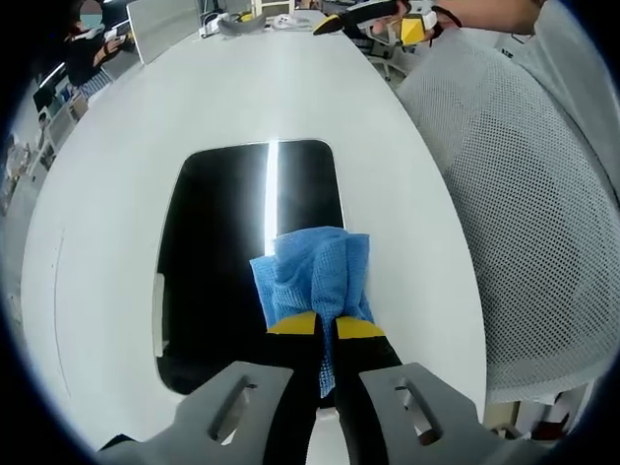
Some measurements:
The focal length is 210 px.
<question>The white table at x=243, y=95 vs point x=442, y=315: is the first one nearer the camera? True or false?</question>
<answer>False</answer>
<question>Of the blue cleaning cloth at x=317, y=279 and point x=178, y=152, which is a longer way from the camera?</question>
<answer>Point x=178, y=152</answer>
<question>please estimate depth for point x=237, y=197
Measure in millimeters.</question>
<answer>170mm</answer>
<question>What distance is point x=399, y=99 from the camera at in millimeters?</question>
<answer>249mm</answer>
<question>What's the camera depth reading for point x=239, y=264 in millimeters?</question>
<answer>147mm</answer>
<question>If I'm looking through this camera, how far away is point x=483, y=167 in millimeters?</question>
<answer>151mm</answer>
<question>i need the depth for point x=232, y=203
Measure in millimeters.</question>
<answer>168mm</answer>
